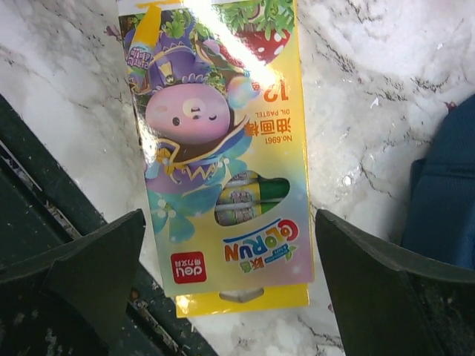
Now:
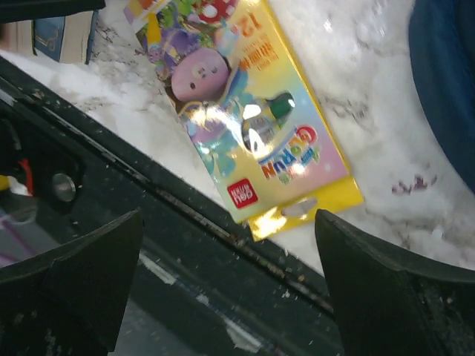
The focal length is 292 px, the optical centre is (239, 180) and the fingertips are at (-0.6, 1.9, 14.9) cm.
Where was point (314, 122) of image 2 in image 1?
[300, 221]
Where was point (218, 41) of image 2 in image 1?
[232, 88]
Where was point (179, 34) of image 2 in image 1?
[184, 53]
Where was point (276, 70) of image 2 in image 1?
[284, 152]
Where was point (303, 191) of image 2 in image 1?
[259, 284]
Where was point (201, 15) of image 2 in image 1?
[222, 48]
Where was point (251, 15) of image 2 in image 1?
[282, 82]
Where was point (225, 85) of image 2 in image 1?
[220, 141]
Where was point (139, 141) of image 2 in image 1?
[55, 141]
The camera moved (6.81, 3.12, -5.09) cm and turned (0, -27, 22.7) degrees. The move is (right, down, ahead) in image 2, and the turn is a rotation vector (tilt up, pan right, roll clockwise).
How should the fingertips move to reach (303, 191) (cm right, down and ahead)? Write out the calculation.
Match in image 1: (259, 284)
Lens distortion: small
Without the rotation = (259, 284) rotated by (0, 27, -22.7) degrees = (461, 255)
Shift in x = 461 − 303 = 158 px
Pixels from centre = 461 − 239 = 222 px
Depth = (focal length × move right − pixels from centre × move ahead) ÷ shift = (292 × 6.81 − 222 × (-5.09)) ÷ 158 = (1988.52 − (-1129.98)) ÷ 158 = 3118.5 ÷ 158 = 19.7 cm
Right of the camera = (x − centre x) × depth ÷ focal length = (303 − 239) × 19.7 ÷ 292 = 4.3 cm
Down from the camera = (y − centre y) × depth ÷ focal length = (191 − 180) × 19.7 ÷ 292 = 0.7 cm
Offset = (right, down, depth) − fingertips = (4.3, 0.7, 19.7) − (-0.6, 1.9, 14.9) = (4.9, -1.2, 4.8) cm
Is that point where the fingertips would close? no
